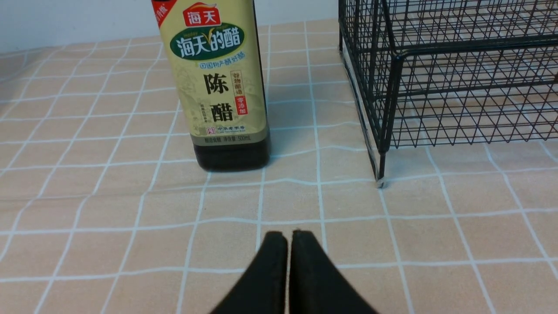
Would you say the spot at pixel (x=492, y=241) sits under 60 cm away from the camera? yes
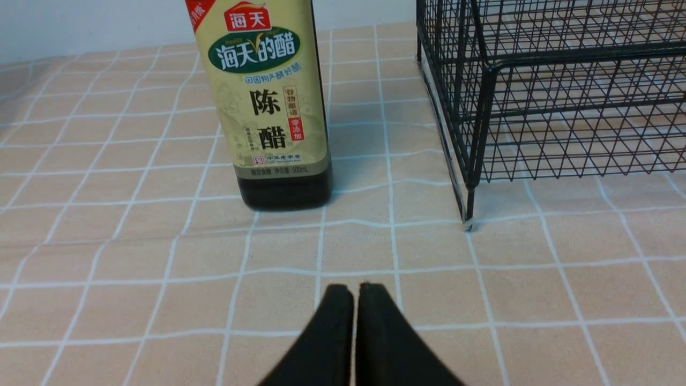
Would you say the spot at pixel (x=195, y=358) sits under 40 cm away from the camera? yes
